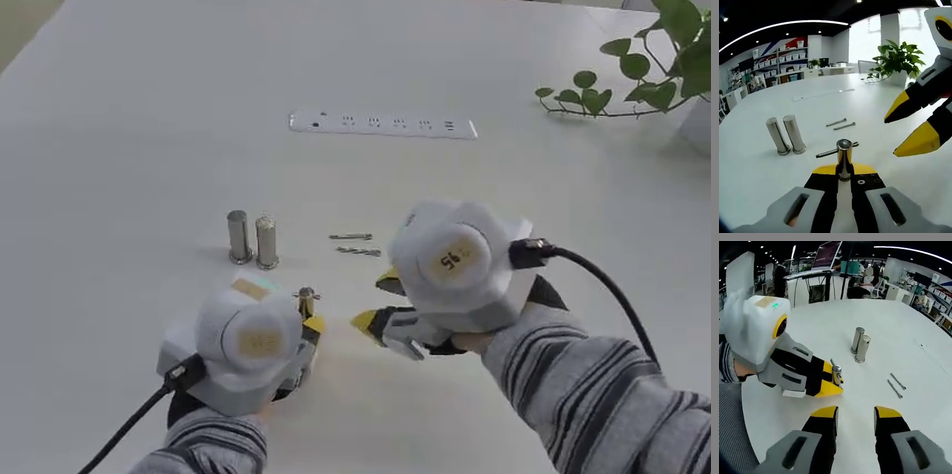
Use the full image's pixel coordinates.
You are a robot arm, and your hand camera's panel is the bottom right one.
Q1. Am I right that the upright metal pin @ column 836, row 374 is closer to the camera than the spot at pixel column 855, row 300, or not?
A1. yes

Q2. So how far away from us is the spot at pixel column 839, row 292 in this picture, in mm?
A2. It's 1853 millimetres away.

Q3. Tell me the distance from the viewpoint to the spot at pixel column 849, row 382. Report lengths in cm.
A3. Depth: 20.2 centimetres.

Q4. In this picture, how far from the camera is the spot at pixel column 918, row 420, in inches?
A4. 5.4 inches from the camera.

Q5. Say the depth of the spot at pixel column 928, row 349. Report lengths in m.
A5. Maybe 0.294 metres.

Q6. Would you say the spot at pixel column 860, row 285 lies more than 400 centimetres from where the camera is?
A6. no

